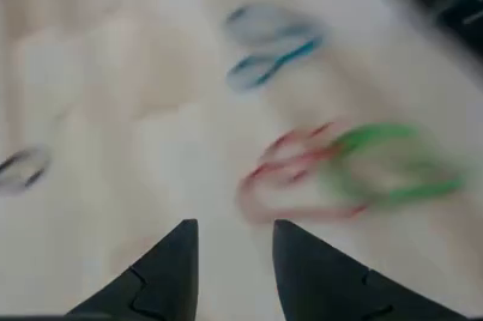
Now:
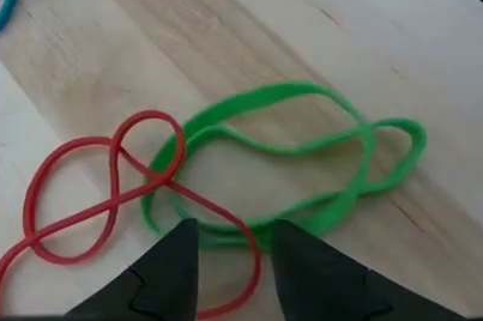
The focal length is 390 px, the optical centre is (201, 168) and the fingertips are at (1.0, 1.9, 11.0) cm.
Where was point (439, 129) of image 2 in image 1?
[479, 170]
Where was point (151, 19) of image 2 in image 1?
[336, 85]
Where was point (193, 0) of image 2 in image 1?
[358, 81]
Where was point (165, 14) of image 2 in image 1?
[343, 86]
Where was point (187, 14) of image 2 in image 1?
[354, 87]
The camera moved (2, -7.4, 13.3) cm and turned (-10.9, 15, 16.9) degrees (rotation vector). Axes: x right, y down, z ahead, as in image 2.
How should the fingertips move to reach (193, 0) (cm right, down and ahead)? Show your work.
In image 1: (358, 81)
Lens distortion: too large to triangulate
Depth by eye ≈ 13.3 cm
Right of the camera = (x - centre x) * depth / focal length = (193 - 201) * 13.3 / 390 = -0.3 cm
Down from the camera = (y - centre y) * depth / focal length = (0 - 168) * 13.3 / 390 = -5.7 cm
From the fingertips = (right, down, depth) - fingertips = (-0.3, -5.7, 13.3) - (1.0, 1.9, 11.0) = (-1.3, -7.6, 2.3) cm
Between the fingers? no
